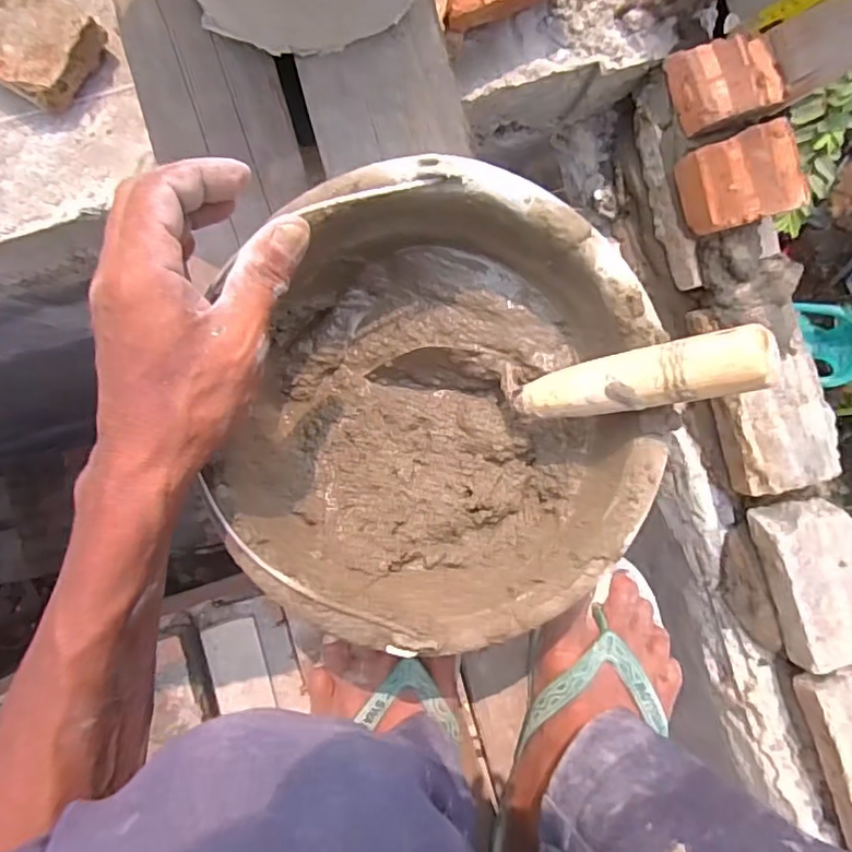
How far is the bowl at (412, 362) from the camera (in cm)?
36.8
